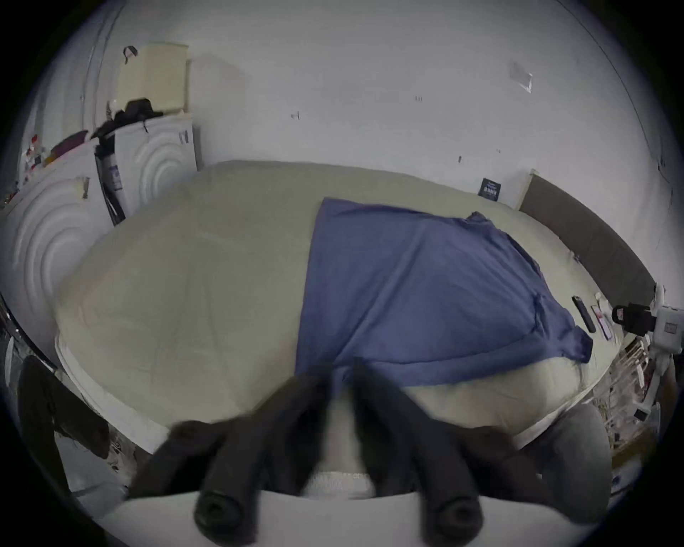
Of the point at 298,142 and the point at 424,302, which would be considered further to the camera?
the point at 298,142

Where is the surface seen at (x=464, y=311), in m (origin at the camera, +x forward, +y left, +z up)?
(0.288, -0.198, -0.061)

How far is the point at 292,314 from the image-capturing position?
0.253m

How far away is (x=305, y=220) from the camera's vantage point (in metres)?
0.432

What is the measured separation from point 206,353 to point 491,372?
37.8cm

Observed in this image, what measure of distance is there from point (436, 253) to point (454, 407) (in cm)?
29.2

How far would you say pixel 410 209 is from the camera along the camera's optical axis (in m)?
0.532

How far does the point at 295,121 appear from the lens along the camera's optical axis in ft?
2.882

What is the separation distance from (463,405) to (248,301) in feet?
1.032

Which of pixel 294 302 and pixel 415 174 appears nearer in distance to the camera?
pixel 294 302

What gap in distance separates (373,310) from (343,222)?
9.27 inches

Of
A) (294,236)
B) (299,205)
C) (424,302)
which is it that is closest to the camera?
(424,302)

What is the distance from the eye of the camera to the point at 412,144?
94.6 centimetres

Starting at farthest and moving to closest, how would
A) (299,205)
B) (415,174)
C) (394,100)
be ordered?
(415,174) > (394,100) > (299,205)

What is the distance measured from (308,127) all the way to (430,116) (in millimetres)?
676

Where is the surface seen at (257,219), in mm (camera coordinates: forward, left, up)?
(418, 192, 123)

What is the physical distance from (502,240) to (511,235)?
0.270 meters

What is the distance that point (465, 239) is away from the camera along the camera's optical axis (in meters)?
0.444

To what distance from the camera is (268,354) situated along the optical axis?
208 mm

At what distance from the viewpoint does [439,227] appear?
466 millimetres

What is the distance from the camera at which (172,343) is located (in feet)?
0.623

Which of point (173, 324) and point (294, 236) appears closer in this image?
point (173, 324)

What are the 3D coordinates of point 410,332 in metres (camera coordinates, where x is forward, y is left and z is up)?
(0.254, -0.091, -0.078)
